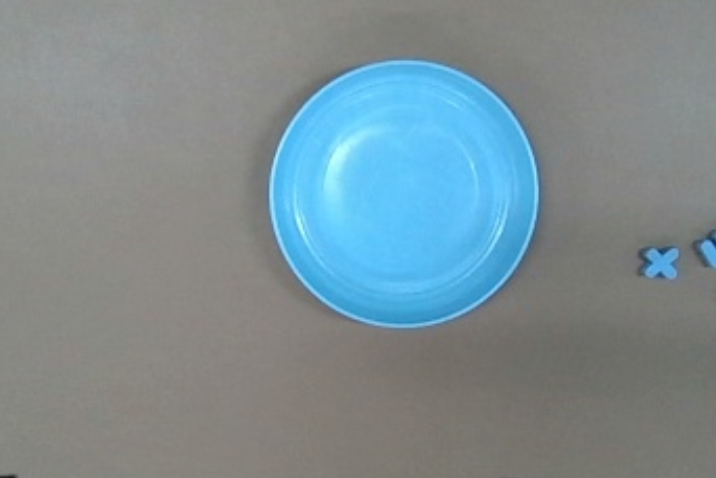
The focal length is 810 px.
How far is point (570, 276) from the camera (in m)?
0.63
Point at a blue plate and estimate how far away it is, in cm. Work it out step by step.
Pixel: (403, 193)
Endpoints: (270, 195), (539, 195)
Size in pixels = 539 - 270 = 269 px
Physical size: about 20.0 cm
Depth = focal length * physical size / size in pixels = 810 * 20.0 / 269 = 60.2 cm
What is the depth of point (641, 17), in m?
0.61
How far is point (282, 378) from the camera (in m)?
0.65
